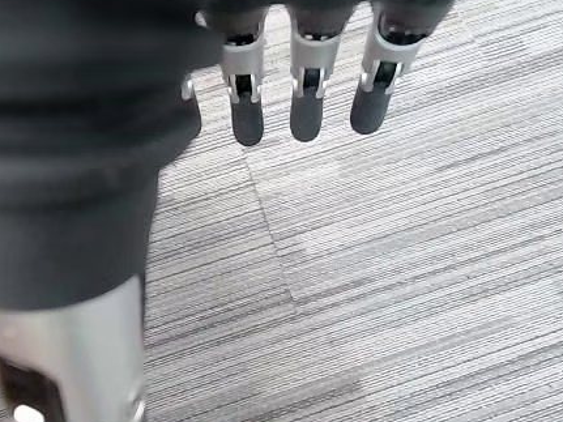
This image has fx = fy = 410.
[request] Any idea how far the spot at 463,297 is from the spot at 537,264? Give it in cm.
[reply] 11.2 cm
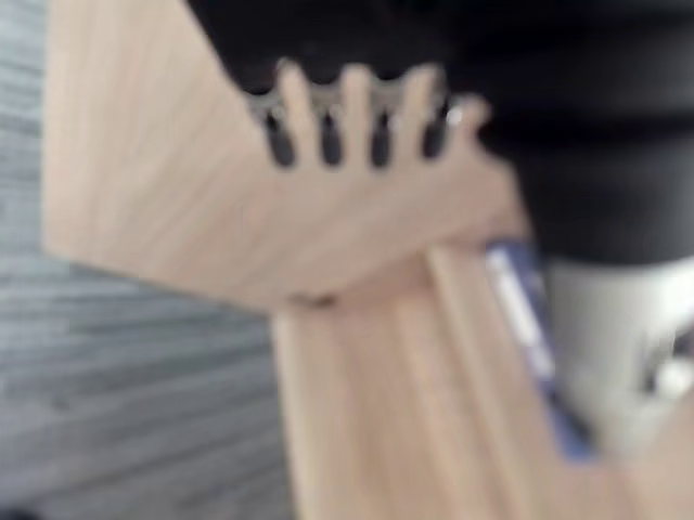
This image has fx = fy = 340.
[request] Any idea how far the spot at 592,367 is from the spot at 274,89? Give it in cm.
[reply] 14.4 cm
